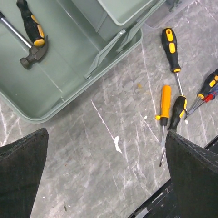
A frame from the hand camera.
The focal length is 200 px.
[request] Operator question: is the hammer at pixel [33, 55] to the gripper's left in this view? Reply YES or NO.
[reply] YES
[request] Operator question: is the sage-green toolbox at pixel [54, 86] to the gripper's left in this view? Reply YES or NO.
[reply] YES
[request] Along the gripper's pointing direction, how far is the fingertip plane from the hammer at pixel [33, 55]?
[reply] 187 mm
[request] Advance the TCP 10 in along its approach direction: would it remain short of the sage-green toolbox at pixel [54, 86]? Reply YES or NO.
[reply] NO
